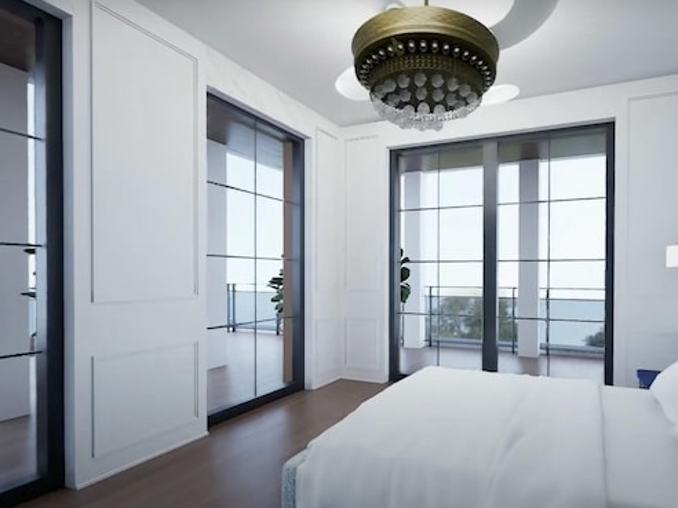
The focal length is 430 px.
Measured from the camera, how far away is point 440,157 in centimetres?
458

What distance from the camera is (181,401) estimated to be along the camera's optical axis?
3.00 metres

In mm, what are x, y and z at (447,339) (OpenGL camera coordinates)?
(1176, -925, -4554)

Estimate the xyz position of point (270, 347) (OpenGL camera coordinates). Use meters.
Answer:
(-0.82, -1.15, -5.33)

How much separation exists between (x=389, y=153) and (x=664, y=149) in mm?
2488

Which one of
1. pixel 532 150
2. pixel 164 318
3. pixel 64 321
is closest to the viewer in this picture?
pixel 64 321

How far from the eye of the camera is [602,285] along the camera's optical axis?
3.78 metres

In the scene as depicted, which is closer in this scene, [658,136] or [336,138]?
[658,136]

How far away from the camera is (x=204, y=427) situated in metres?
3.17

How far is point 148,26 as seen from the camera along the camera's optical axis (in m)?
2.84

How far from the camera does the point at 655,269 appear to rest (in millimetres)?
3361

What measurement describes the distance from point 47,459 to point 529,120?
430 cm

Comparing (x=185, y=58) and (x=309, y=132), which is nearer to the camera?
(x=185, y=58)

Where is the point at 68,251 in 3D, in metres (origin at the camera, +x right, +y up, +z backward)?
(-1.44, 0.01, -2.45)

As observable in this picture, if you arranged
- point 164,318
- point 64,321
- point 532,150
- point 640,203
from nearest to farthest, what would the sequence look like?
point 64,321, point 164,318, point 640,203, point 532,150

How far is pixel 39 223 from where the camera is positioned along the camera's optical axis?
96.0 inches

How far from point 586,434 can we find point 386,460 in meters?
0.84

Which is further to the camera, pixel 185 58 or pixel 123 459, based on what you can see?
pixel 185 58

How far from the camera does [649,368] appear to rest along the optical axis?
132 inches

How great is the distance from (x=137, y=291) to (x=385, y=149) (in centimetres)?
286

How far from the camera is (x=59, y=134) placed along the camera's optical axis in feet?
8.17

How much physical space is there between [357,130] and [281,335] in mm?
2372

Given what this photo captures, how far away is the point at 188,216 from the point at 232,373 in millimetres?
2222
